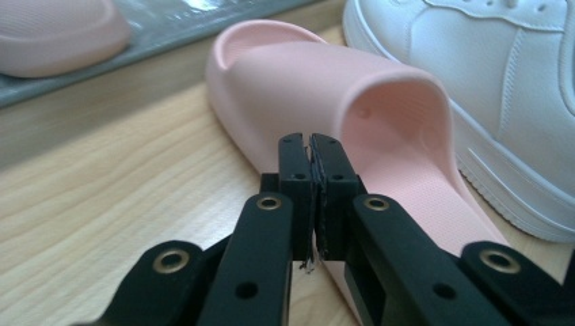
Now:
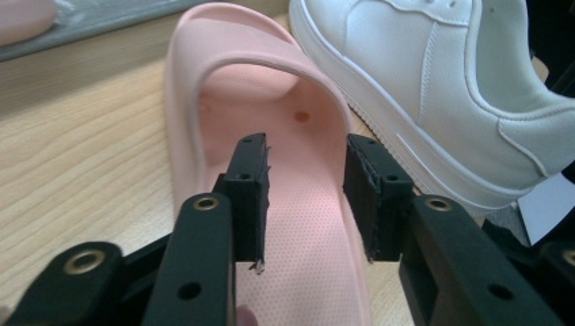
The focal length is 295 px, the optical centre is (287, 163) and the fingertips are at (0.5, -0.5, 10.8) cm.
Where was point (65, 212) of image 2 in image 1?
[142, 227]
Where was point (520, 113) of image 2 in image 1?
out of view
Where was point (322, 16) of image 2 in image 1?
[382, 27]
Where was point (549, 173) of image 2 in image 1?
out of view
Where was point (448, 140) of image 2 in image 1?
[535, 157]
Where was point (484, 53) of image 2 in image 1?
out of view
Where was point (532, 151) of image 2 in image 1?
out of view
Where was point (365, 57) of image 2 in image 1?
[432, 68]
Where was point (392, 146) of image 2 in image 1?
[462, 161]
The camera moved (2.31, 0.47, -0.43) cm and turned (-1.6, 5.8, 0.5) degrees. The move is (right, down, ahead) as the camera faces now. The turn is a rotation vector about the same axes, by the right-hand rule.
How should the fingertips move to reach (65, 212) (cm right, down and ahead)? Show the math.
Same point in image 1: (142, 227)
Lens distortion: small
Without the rotation = (142, 227) rotated by (1.6, -5.8, -0.5) degrees = (104, 223)
Shift in x = 104 − 65 = 39 px
Pixels from centre = 104 − 287 = -183 px
Depth = (focal length × move right − pixels from centre × move ahead) ÷ shift = (295 × 2.31 − (-183) × (-0.43)) ÷ 39 = (681.45 − 78.69) ÷ 39 = 602.76 ÷ 39 = 15.5 cm
Right of the camera = (x − centre x) × depth ÷ focal length = (65 − 287) × 15.5 ÷ 295 = -11.7 cm
Down from the camera = (y − centre y) × depth ÷ focal length = (212 − 163) × 15.5 ÷ 295 = 2.6 cm
Offset = (right, down, depth) − fingertips = (-11.7, 2.6, 15.5) − (0.5, -0.5, 10.8) = (-12.2, 3.1, 4.7) cm
Is that point where the fingertips would close? no
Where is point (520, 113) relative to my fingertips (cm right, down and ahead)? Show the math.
Same point in image 1: out of view, so can't triangulate
Depth by eye ≈ 16.0 cm
Right of the camera = (x − centre x) × depth ÷ focal length = (520 − 287) × 16.0 ÷ 295 = 12.6 cm
Down from the camera = (y − centre y) × depth ÷ focal length = (113 − 163) × 16.0 ÷ 295 = -2.7 cm
Offset = (right, down, depth) − fingertips = (12.6, -2.7, 16.0) − (0.5, -0.5, 10.8) = (12.1, -2.2, 5.2) cm
Is that point where the fingertips would close? no
